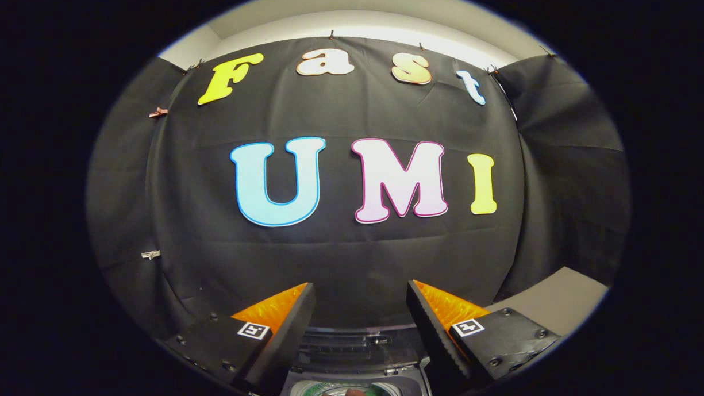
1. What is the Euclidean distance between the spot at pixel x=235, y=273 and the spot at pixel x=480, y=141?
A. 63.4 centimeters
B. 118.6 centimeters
B.
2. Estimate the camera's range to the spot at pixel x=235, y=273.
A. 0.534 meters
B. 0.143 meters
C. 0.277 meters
A.
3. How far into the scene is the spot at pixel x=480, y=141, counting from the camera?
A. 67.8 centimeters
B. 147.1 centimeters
A.
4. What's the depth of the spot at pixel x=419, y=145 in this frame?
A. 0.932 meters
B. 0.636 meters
B.
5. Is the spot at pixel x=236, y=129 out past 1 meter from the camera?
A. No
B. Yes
A.
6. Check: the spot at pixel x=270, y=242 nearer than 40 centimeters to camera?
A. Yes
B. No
B.
